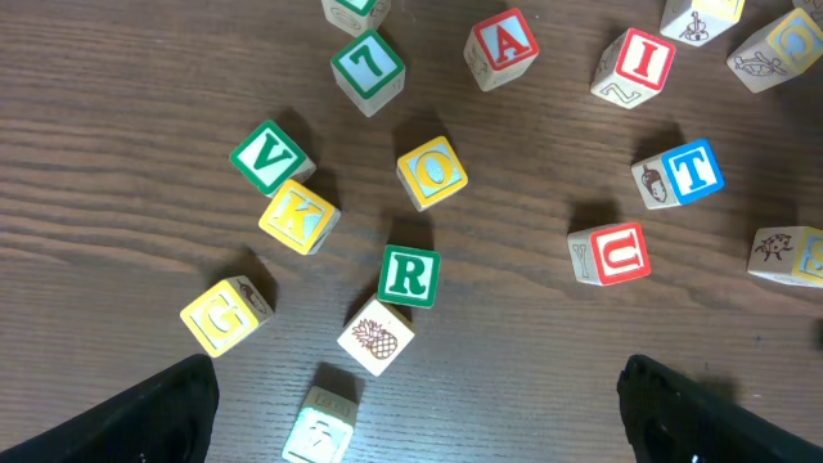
Teleop here, how wide is the yellow cube at column 430, row 167 so I can set the jaws? No need to be exact. Say it as you would aloud. three centimetres
Teleop here, how wide is the pineapple-picture cube at column 378, row 333 so I can set the jaws? No need to be exact. Say it as you would aloud. three centimetres
i need the depth for the pineapple-picture cube at column 378, row 333
No need to be exact. Say it as you would aloud. twenty-two centimetres
